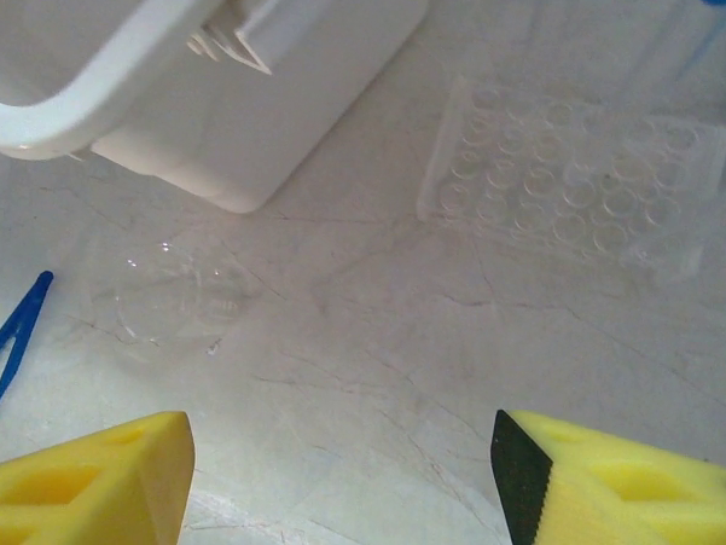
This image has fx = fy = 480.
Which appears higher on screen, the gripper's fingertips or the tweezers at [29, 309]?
the tweezers at [29, 309]
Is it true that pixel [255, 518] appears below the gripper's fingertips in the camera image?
yes
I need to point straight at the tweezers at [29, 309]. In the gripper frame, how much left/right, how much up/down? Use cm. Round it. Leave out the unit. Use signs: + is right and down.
-21, 10
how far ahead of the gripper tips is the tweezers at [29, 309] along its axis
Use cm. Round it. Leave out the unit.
20
